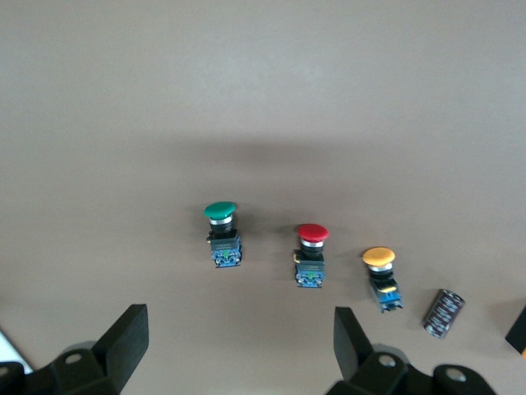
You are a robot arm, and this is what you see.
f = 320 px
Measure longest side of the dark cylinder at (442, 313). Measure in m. Around 0.066 meters, longest side.
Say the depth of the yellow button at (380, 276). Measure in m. Maybe 0.407 meters.
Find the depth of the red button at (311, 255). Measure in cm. Its depth is about 40.1 centimeters.
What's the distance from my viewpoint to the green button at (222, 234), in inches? It's roughly 15.6 inches from the lens.
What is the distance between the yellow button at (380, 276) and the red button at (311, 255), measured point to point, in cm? I get 9.4 centimeters.
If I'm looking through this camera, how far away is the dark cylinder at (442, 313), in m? About 0.429 meters from the camera.
